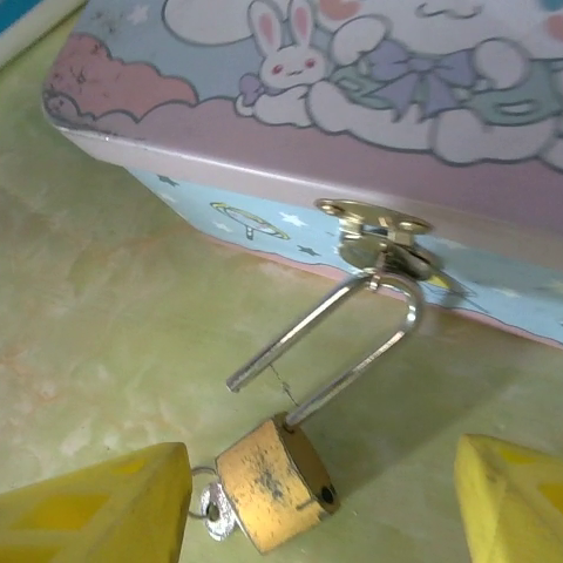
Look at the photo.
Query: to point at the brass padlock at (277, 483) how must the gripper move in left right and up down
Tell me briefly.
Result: About 1.2 cm to the left and 2.8 cm down.
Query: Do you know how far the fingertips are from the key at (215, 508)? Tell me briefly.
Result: Close to 6.6 cm.
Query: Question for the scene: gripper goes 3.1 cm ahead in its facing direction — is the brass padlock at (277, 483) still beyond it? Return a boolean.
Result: false
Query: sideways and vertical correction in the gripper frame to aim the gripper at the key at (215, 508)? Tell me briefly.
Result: Shift 3.2 cm to the left and 5.0 cm down.
